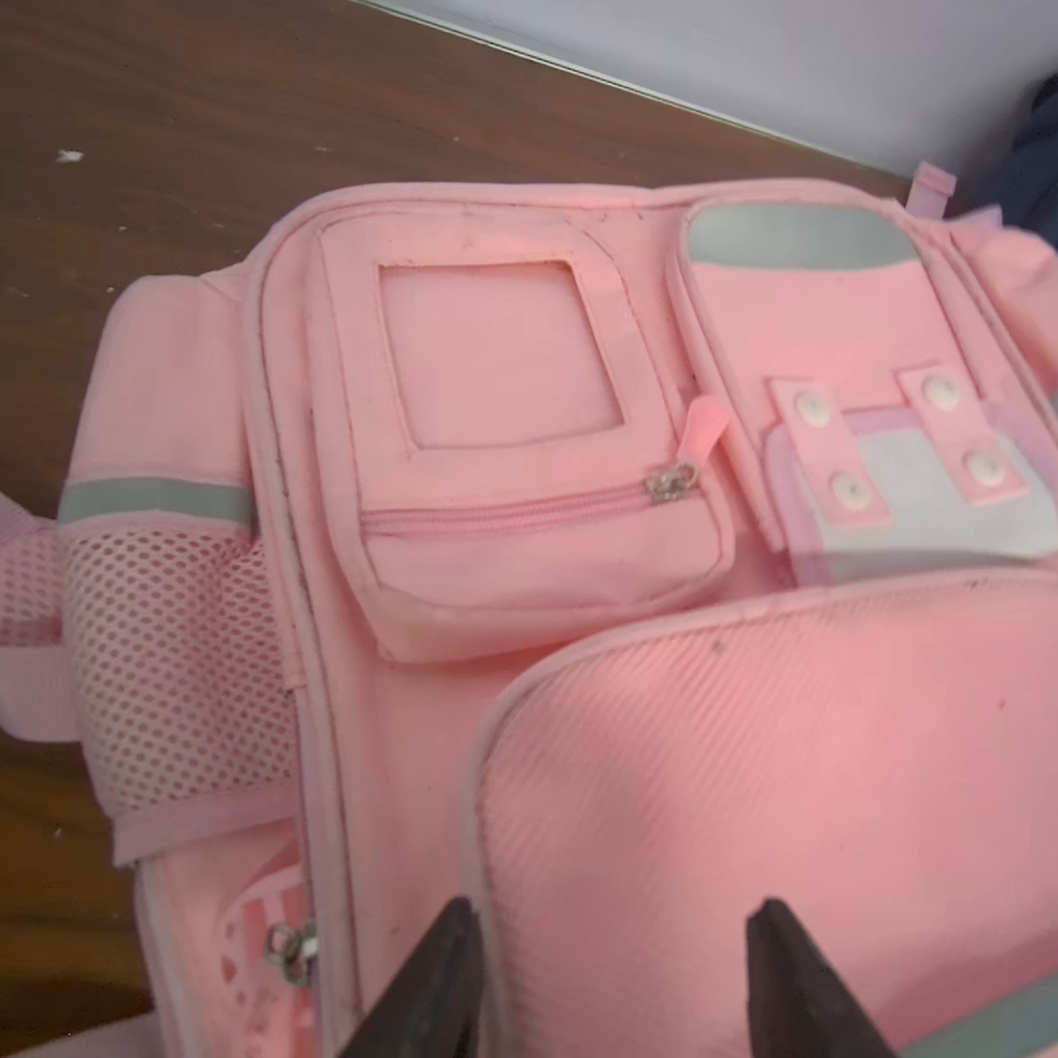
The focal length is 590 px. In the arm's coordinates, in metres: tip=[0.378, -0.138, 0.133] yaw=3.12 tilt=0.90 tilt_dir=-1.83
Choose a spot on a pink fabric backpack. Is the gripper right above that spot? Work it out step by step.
Pink fabric backpack: pixel (628, 560)
Going straight down, the gripper lands at: (569, 859)
Gap right in the picture ≈ 0.021 m
Gap up in the picture ≈ 0.069 m
Picture right, in the arm's axes = (cos(yaw), sin(yaw)) = (cos(3.12), sin(3.12)) = (-1.000, 0.022)
Picture up, in the arm's axes = (-sin(yaw), cos(yaw)) = (-0.022, -1.000)
Move = gap right × picture right + gap up × picture up = 0.021 × (-1.000, 0.022) + 0.069 × (-0.022, -1.000) = (-0.023, -0.069) m
Goal = tip + move = (0.378, -0.138) + (-0.023, -0.069) = (0.355, -0.207) m
Distance to move = √((-0.023)² + (-0.069)²) = 0.073 m
Lined up (within 0.02 m)? 0.073 ≥ 0.02, so no
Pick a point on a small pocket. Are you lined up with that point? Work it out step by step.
Small pocket: pixel (516, 534)
Going straight down, the gripper lands at: (569, 859)
Gap right in the picture ≈ -0.011 m
Gap up in the picture ≈ 0.075 m
Picture right, in the arm's axes = (cos(yaw), sin(yaw)) = (cos(3.12), sin(3.12)) = (-1.000, 0.022)
Picture up, in the arm's axes = (-sin(yaw), cos(yaw)) = (-0.022, -1.000)
Move = gap right × picture right + gap up × picture up = -0.011 × (-1.000, 0.022) + 0.075 × (-0.022, -1.000) = (0.009, -0.075) m
Goal = tip + move = (0.378, -0.138) + (0.009, -0.075) = (0.387, -0.213) m
Distance to move = √(0.009² + (-0.075)²) = 0.076 m
Lined up (within 0.02 m)? 0.076 ≥ 0.02, so no
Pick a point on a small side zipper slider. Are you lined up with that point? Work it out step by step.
Small side zipper slider: pixel (669, 487)
Going straight down, the gripper lands at: (569, 859)
Gap right in the picture ≈ 0.035 m
Gap up in the picture ≈ 0.094 m
Picture right, in the arm's axes = (cos(yaw), sin(yaw)) = (cos(3.12), sin(3.12)) = (-1.000, 0.022)
Picture up, in the arm's axes = (-sin(yaw), cos(yaw)) = (-0.022, -1.000)
Move = gap right × picture right + gap up × picture up = 0.035 × (-1.000, 0.022) + 0.094 × (-0.022, -1.000) = (-0.037, -0.093) m
Goal = tip + move = (0.378, -0.138) + (-0.037, -0.093) = (0.341, -0.231) m
Distance to move = √((-0.037)² + (-0.093)²) = 0.100 m
Lined up (within 0.02 m)? 0.100 ≥ 0.02, so no
